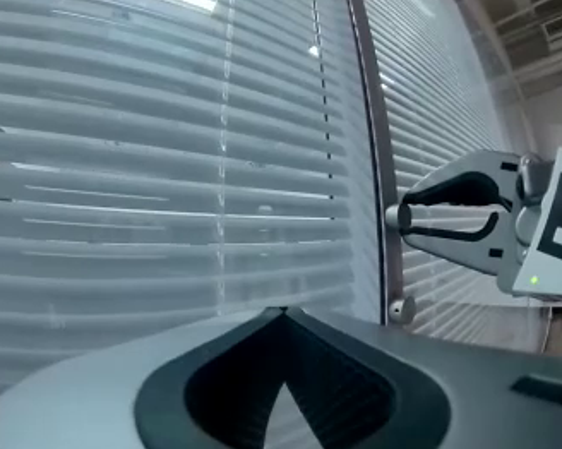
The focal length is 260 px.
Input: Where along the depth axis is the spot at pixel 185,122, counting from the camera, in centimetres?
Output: 17.1 centimetres
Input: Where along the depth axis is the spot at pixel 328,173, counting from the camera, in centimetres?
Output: 23.9 centimetres
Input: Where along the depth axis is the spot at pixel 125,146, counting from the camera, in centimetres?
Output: 14.8 centimetres
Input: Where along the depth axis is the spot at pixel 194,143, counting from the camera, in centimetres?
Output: 17.4 centimetres
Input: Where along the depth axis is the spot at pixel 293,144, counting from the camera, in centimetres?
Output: 22.2 centimetres
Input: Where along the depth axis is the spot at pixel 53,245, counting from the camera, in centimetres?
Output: 12.3 centimetres
